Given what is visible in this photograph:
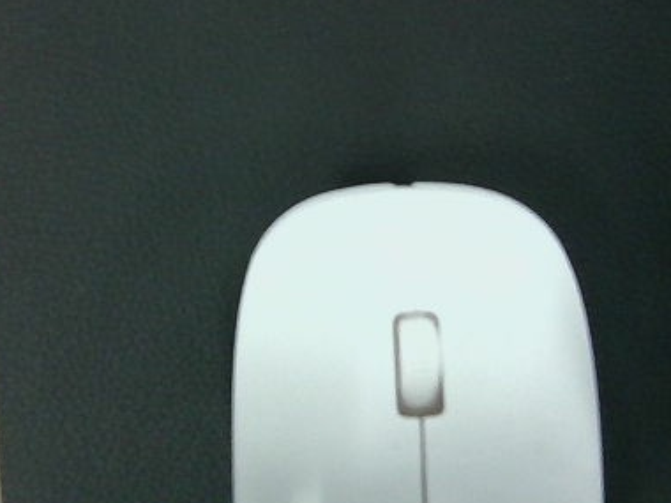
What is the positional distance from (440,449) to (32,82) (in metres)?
0.097

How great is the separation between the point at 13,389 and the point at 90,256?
3.0 centimetres

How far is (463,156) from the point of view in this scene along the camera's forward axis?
0.512 ft

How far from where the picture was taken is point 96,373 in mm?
158

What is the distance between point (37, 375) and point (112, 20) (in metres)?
0.068

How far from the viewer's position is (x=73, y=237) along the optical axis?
154mm

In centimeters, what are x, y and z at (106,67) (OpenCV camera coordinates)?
(-4.2, -3.3, 15.0)

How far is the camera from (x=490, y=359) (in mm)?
132

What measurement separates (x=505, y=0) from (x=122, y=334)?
0.314ft

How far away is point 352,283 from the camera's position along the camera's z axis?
0.132 metres

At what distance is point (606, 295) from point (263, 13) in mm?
85

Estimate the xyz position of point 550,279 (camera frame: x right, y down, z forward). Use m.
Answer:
(0.036, 0.005, 0.136)

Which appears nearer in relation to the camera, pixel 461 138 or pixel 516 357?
pixel 516 357

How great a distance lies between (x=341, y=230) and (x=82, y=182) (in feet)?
0.172

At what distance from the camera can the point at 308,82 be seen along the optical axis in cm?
15.3

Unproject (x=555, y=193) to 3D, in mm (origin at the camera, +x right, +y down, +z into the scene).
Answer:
(42, -11, 158)

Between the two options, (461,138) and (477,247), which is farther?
(461,138)

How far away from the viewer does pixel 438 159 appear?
0.156 metres

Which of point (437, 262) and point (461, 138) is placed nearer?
point (437, 262)

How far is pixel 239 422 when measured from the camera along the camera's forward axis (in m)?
0.130

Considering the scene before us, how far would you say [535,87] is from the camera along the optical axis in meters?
0.155
